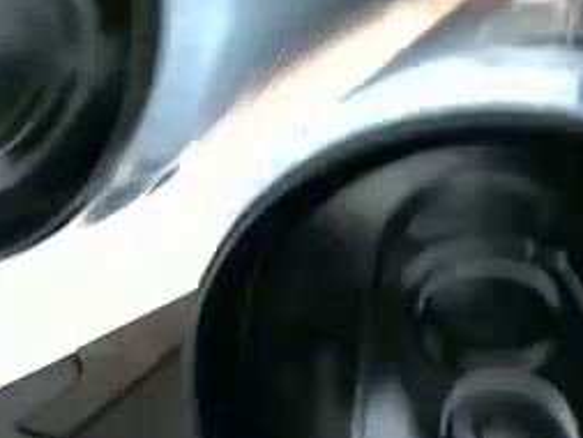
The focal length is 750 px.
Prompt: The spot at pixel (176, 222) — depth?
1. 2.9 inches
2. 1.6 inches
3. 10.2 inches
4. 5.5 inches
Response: 3

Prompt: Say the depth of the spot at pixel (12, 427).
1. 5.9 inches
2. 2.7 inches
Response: 2

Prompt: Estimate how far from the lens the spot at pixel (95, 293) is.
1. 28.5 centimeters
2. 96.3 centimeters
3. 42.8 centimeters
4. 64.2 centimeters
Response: 1

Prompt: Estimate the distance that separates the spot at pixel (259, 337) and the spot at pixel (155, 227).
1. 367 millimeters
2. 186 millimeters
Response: 2

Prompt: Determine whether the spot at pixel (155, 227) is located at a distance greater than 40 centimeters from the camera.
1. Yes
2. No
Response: 2

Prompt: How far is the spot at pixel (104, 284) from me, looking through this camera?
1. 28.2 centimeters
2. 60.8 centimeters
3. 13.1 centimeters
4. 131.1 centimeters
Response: 1

